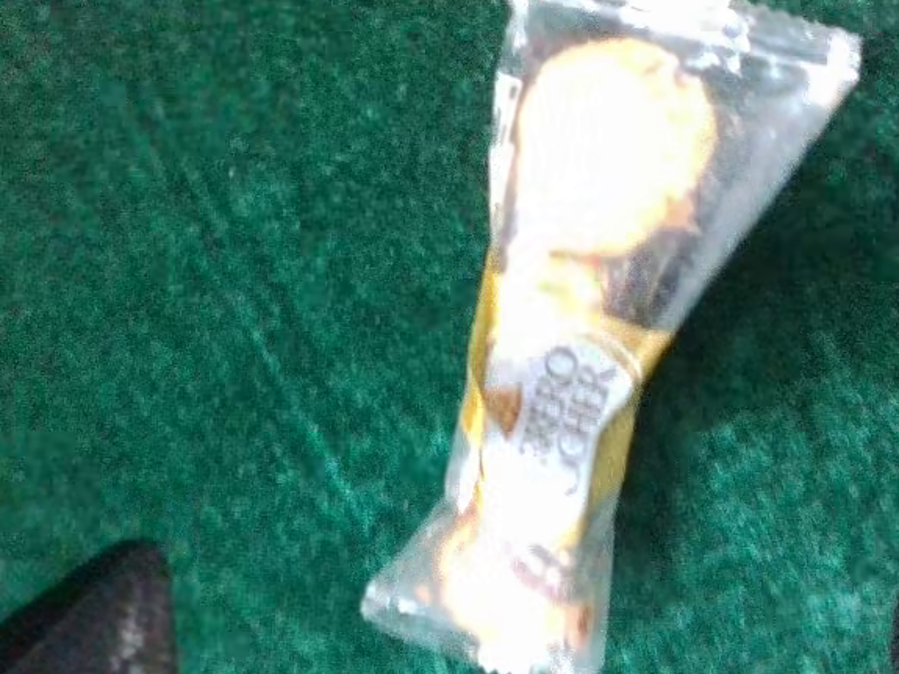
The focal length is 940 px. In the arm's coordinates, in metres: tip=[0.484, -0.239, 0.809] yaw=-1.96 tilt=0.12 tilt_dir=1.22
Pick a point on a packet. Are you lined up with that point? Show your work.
Packet: pixel (659, 107)
Where the gripper would land: (553, 440)
Offset right in the image: about 0.015 m
Offset up in the image: about 0.053 m
Image right, in the arm's axes = (cos(yaw), sin(yaw)) = (cos(-1.96), sin(-1.96)) = (-0.379, -0.925)
Image up, in the arm's axes = (-sin(yaw), cos(yaw)) = (0.925, -0.379)
Move = offset right * image right + offset up * image up = 0.015 * (-0.379, -0.925) + 0.053 * (0.925, -0.379) = (0.043, -0.034) m
Target = tip + move = (0.484, -0.239) + (0.043, -0.034) = (0.527, -0.273) m
Distance to move = sqrt(0.043^2 + (-0.034)^2) = 0.055 m
Lined up (within 0.02 m)? 0.055 >= 0.02, so no
